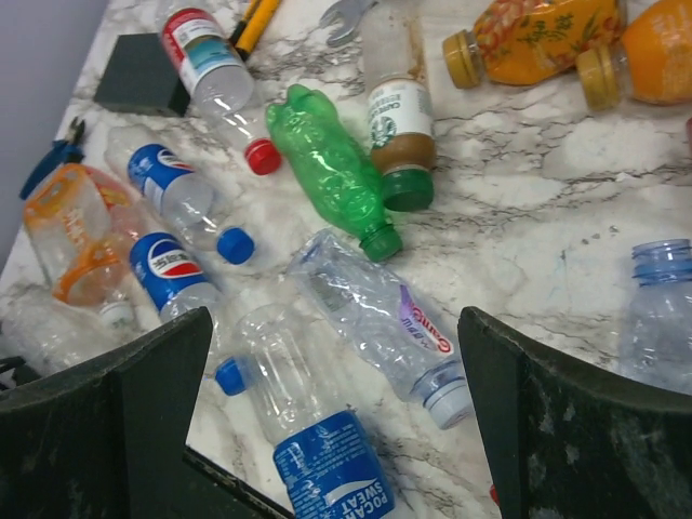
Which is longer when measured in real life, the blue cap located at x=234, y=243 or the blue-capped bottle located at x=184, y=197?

The blue-capped bottle

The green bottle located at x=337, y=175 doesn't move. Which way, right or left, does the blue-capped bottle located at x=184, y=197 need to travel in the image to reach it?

Right

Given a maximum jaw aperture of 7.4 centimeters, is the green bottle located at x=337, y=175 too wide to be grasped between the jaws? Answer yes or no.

No

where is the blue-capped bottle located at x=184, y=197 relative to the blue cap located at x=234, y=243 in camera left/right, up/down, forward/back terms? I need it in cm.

Left by 5.5 centimeters, then up by 4.5 centimeters, then forward by 2.7 centimeters

